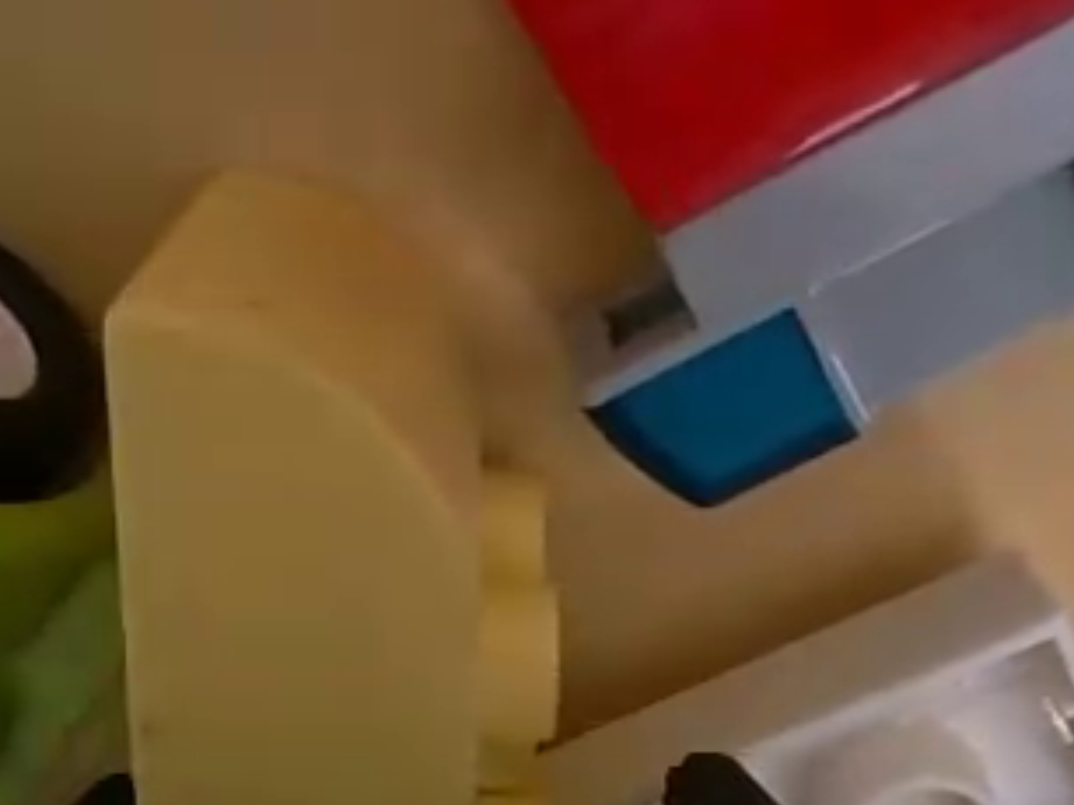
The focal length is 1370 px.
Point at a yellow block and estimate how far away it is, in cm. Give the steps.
Pixel: (295, 687)
Edge pixels: (129, 630), (555, 602)
Size in pixels = √((555 − 129)² + (630 − 602)²) = 427 px
True size ≈ 2.4 cm
Distance from the camera = focal length × true size / size in pixels = 1370 × 2.4 / 427 = 7.7 cm
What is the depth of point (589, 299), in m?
0.101
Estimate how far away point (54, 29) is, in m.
0.096
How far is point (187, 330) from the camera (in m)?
0.069
